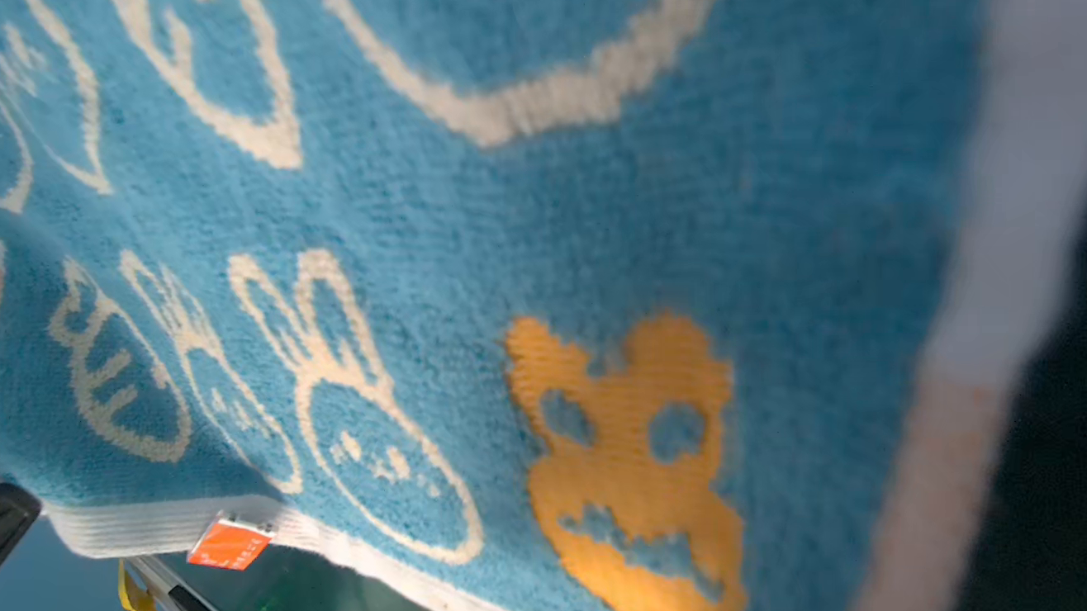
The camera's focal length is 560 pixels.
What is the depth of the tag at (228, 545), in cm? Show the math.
Real size ≈ 1.6 cm
Opposite edges: (201, 537), (258, 555)
Apparent size = √((258 - 201)² + (555 - 537)²) = 60 px
Distance = focal length · real size / apparent size = 560 · 1.6 / 60 = 14.9 cm
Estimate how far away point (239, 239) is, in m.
0.089
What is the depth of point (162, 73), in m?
0.079
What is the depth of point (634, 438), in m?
0.066
